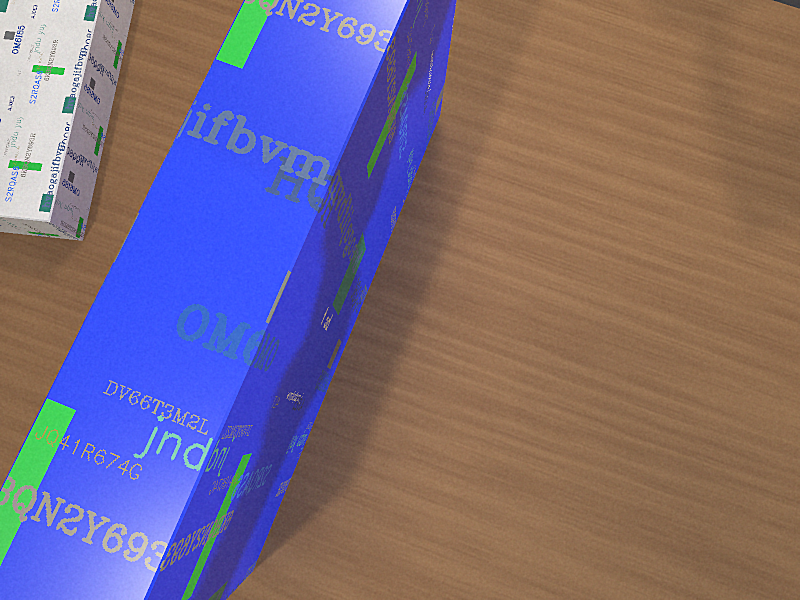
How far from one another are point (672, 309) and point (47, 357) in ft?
1.286

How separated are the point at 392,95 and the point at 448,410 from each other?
204mm

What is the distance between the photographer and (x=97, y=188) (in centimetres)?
39.8

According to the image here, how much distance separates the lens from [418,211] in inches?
15.59

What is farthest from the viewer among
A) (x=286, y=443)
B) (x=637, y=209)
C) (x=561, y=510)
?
(x=637, y=209)

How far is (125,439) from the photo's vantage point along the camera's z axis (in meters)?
0.175

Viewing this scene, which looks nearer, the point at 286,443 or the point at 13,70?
the point at 286,443

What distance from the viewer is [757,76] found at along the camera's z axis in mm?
416

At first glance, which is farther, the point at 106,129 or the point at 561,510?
the point at 106,129

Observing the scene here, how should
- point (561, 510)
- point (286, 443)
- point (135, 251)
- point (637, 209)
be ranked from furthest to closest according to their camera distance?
point (637, 209) → point (561, 510) → point (286, 443) → point (135, 251)

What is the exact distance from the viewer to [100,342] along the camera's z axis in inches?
7.09

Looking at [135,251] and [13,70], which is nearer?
[135,251]

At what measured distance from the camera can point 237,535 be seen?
26.3cm

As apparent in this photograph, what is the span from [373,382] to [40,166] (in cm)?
23.6

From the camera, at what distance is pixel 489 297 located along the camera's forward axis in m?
0.385

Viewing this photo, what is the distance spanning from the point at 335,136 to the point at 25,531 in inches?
5.73

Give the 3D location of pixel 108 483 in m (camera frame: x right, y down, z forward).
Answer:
(-0.083, 0.052, 0.172)

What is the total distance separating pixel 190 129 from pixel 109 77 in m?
0.260

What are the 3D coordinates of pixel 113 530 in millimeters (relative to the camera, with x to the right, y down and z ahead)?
(-80, 64, 170)

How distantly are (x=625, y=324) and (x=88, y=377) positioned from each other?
1.017ft

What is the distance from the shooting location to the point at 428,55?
0.912ft

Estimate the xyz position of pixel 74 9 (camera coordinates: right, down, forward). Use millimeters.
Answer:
(-203, -181, 379)

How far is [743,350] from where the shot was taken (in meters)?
0.380
